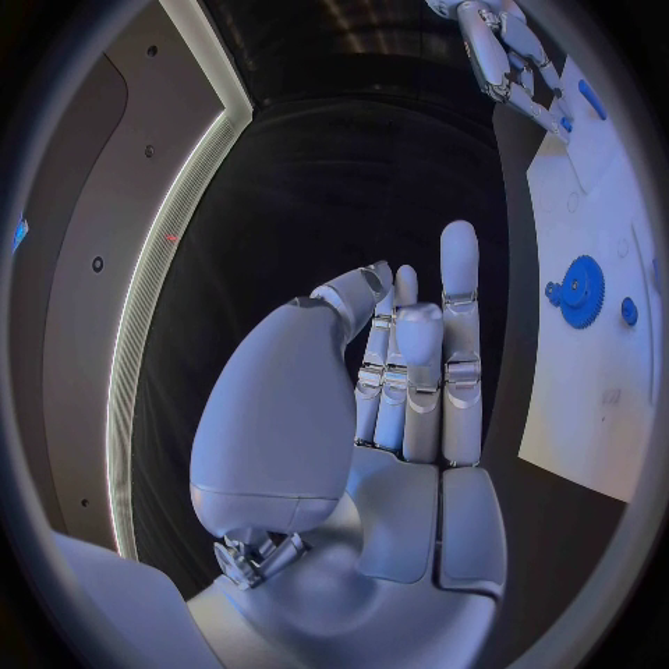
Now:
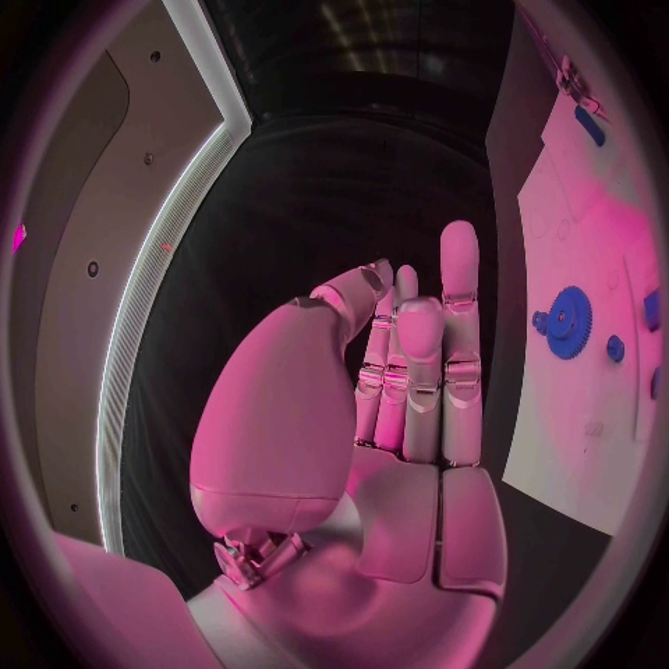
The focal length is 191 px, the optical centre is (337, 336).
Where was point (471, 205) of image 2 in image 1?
[479, 184]
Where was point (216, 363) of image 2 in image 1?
[223, 349]
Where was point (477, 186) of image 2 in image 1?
[484, 165]
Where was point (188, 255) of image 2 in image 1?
[193, 245]
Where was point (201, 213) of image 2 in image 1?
[204, 203]
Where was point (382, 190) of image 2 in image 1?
[388, 170]
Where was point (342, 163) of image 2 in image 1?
[346, 145]
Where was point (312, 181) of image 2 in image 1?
[316, 164]
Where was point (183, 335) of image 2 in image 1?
[189, 324]
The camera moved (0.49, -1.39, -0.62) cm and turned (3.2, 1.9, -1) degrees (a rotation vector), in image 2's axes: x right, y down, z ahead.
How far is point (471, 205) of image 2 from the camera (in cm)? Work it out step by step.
Match in image 1: (479, 184)
Lens distortion: too large to triangulate
Depth by eye ~ 56.1 cm
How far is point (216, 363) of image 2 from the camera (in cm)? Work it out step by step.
Match in image 1: (223, 349)
Lens distortion: too large to triangulate
Depth by eye ~ 67.5 cm
